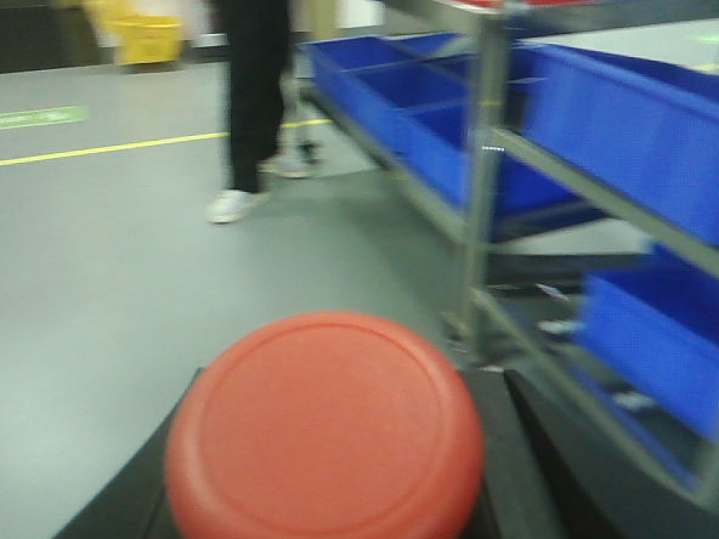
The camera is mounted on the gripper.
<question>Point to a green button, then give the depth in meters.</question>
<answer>I don't see a green button.</answer>
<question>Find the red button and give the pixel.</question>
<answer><324, 437></answer>
